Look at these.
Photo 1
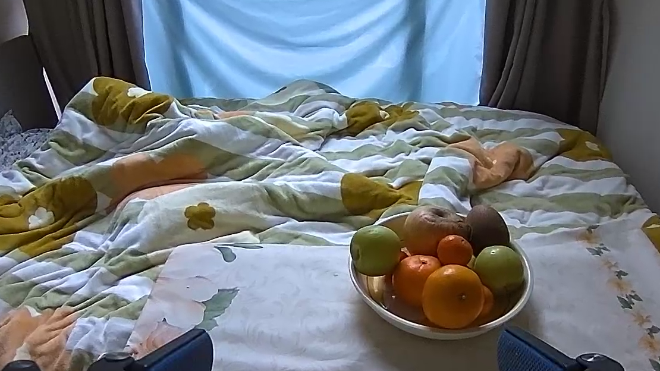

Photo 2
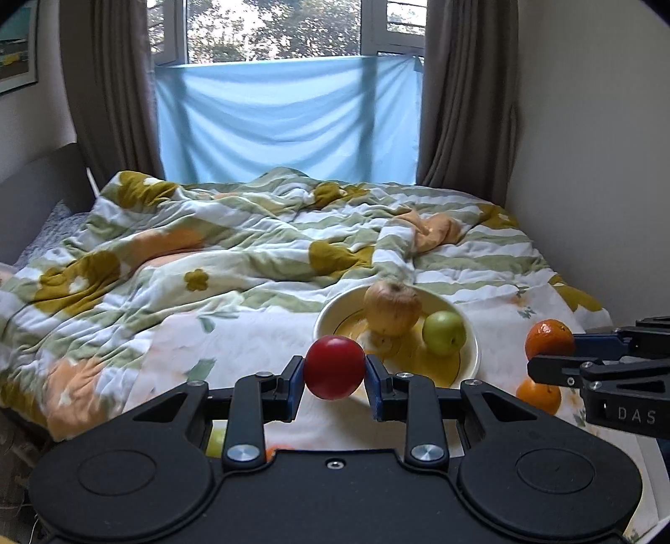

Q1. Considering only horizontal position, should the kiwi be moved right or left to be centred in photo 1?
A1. Left

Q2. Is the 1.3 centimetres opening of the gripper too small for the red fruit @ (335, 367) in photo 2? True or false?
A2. True

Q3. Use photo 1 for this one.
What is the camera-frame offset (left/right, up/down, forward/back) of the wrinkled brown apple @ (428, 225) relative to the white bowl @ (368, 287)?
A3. 6.2 centimetres right, 6.4 centimetres up, 0.3 centimetres forward

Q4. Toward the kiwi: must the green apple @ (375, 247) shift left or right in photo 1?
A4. Right

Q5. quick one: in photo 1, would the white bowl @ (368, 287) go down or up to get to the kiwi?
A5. Up

